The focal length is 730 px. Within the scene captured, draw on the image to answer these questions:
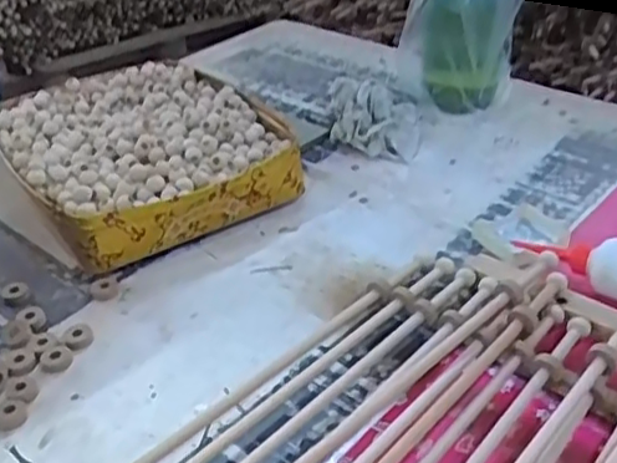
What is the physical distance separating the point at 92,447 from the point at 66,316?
17.6cm

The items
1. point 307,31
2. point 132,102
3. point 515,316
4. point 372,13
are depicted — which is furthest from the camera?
point 372,13

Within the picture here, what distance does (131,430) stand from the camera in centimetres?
57.9

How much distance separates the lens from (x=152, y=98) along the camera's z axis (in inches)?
38.58

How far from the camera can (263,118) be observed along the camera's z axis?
2.957 ft

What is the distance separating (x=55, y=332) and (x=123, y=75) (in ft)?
1.453

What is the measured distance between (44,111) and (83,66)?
1948mm

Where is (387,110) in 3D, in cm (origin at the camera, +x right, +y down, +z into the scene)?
(10.2, -15.6, 94.2)

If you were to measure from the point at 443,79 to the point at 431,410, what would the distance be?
0.580 meters

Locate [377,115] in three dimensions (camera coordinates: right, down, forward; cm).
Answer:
(8.9, -14.9, 93.9)

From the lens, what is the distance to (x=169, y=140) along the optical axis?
82.7 centimetres

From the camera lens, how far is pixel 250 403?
594 mm

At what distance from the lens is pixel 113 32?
8.995 ft

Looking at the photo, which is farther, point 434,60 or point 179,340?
point 434,60

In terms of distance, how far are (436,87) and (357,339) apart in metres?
0.505

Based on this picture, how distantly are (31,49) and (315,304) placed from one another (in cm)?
217.4

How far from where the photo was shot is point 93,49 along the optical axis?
2.739 meters

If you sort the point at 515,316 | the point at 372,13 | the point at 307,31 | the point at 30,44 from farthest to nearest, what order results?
the point at 30,44 → the point at 372,13 → the point at 307,31 → the point at 515,316

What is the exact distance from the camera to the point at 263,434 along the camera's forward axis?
56.9cm

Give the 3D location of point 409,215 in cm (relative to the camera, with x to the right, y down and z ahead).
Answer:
(11.5, -1.8, 83.1)

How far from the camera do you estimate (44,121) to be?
2.951 feet

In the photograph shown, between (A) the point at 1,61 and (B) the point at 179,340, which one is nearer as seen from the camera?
(B) the point at 179,340

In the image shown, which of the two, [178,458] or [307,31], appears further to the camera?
[307,31]
